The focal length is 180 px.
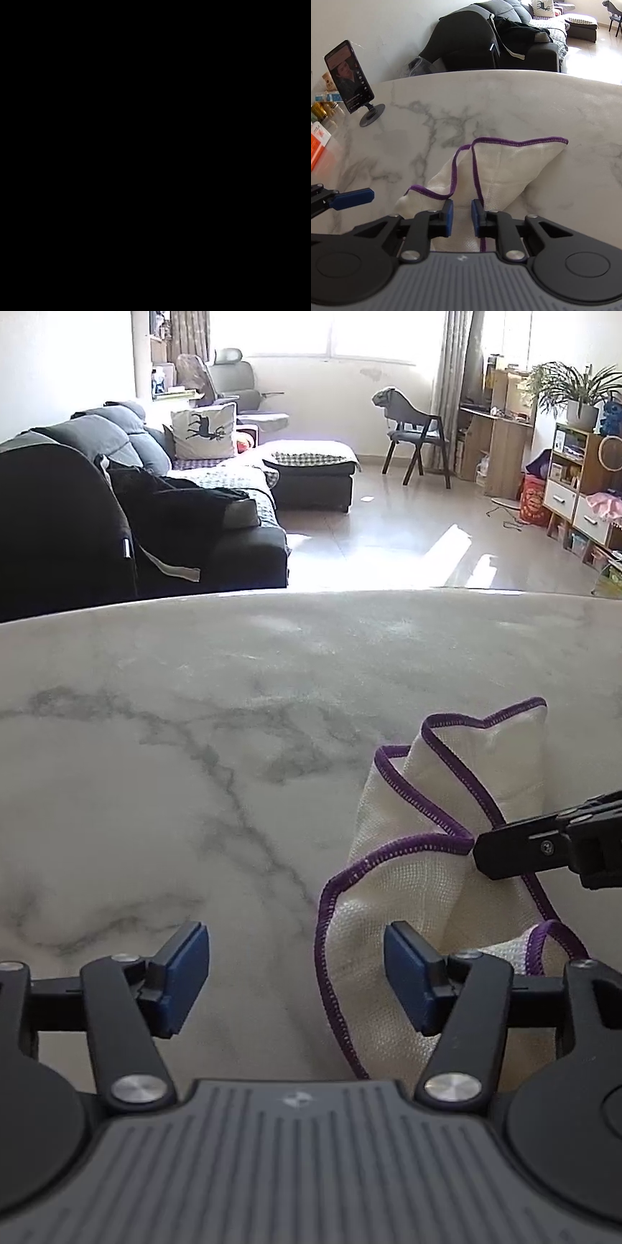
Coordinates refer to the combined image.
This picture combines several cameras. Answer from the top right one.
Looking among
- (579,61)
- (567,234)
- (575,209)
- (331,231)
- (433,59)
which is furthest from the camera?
(579,61)

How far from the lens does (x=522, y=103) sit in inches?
10.35

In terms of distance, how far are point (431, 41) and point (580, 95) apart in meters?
1.00

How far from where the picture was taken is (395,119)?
13.75 inches

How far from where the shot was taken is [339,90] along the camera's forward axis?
1.031ft

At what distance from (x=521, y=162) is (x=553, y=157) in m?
0.04

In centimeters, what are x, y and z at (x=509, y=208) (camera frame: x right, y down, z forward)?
(4.1, 5.0, 16.0)

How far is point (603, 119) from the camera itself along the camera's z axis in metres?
0.20

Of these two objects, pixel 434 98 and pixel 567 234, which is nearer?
pixel 567 234

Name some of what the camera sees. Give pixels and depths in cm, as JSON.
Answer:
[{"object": "towel", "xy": [496, 167], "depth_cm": 16.8}]

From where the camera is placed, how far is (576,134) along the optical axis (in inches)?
7.83

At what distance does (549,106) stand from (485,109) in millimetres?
101

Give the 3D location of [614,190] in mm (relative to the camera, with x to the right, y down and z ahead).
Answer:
(160, 37, 140)

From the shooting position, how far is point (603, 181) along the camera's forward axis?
0.15 metres

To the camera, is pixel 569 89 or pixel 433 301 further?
pixel 569 89

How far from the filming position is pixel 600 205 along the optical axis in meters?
0.14

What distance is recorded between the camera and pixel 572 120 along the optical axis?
21.3 cm

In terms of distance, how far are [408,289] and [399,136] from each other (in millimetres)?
295
